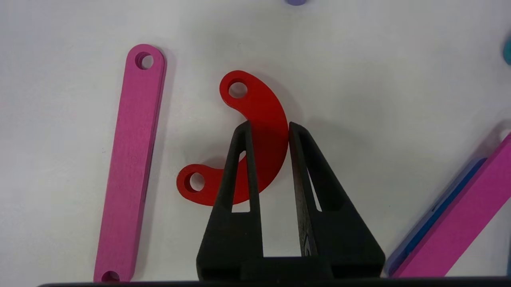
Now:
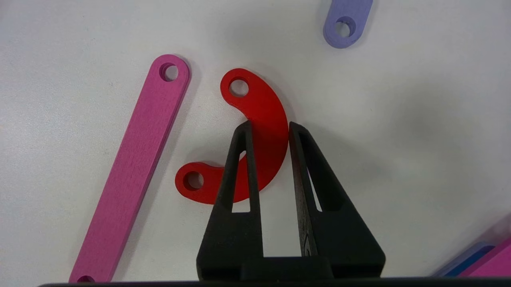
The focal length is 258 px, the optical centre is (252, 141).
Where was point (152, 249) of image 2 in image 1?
[166, 234]
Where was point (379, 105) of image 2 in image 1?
[348, 49]
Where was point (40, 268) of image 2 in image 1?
[64, 276]
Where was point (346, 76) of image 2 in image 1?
[311, 30]
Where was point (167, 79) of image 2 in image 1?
[144, 68]
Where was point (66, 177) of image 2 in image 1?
[70, 183]
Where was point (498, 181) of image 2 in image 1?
[476, 97]
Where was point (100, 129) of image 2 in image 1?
[92, 130]
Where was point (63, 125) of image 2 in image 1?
[57, 134]
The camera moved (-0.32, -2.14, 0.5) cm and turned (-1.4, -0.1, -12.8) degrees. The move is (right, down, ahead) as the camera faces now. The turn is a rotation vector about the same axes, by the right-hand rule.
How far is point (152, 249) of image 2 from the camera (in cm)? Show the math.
Match in image 1: (166, 234)
Lens distortion: small
Corrected for the turn = (166, 234) rotated by (1.4, 0.1, 12.8) degrees = (150, 206)
Shift in y = 206 - 249 = -43 px
Pixels from centre = 206 - 141 = 65 px
Depth = (focal length * move down - pixels from centre * move ahead) / shift = (258 * (-2.14) - 65 * 0.5) / (-43) = (-552.12 - 32.5) / (-43) = -584.62 / (-43) = 13.6 cm
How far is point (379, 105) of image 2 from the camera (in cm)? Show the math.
Match in image 1: (348, 49)
Lens distortion: small
Corrected for the turn = (348, 49) rotated by (1.4, 0.1, 12.8) degrees = (368, 66)
Shift in y = 66 - 105 = -39 px
Pixels from centre = 66 - 141 = -75 px
Depth = (focal length * move down - pixels from centre * move ahead) / shift = (258 * (-2.14) - (-75) * 0.5) / (-39) = (-552.12 - (-37.5)) / (-39) = -514.62 / (-39) = 13.2 cm
